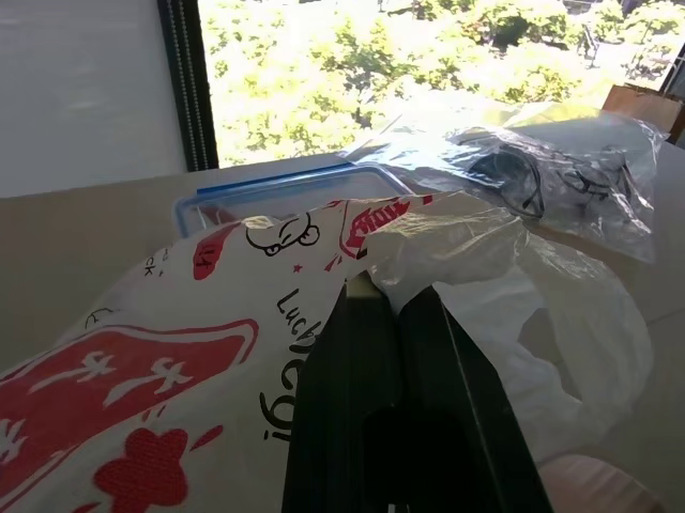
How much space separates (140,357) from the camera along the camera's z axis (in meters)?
0.140

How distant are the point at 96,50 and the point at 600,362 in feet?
2.426

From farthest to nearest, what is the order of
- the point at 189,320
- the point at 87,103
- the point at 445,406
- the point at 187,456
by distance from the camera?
the point at 87,103, the point at 189,320, the point at 187,456, the point at 445,406

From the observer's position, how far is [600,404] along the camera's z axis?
4.29 inches

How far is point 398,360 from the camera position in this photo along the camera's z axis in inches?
2.69

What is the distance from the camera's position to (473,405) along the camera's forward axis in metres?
0.061

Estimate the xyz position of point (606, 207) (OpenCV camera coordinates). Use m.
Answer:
(0.301, -0.058, 0.488)

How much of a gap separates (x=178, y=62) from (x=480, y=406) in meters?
0.805

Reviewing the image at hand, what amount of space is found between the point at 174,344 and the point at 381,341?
0.095 m

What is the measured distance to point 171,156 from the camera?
0.775 m

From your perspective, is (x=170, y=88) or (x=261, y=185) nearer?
(x=261, y=185)

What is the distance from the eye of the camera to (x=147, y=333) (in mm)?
147

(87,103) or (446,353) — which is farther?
(87,103)

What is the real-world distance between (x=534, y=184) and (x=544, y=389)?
1.435ft

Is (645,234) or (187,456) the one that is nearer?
(187,456)

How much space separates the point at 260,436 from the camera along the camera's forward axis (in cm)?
10.0

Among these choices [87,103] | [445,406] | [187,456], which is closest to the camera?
[445,406]

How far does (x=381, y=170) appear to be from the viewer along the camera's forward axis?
447 mm

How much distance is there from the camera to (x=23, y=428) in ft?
0.432

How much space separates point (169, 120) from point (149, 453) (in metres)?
0.740

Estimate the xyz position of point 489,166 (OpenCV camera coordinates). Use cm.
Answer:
(17.7, -11.3, 52.2)

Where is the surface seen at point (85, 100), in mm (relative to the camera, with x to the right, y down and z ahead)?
(-391, -236, 626)

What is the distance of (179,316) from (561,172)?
18.48 inches
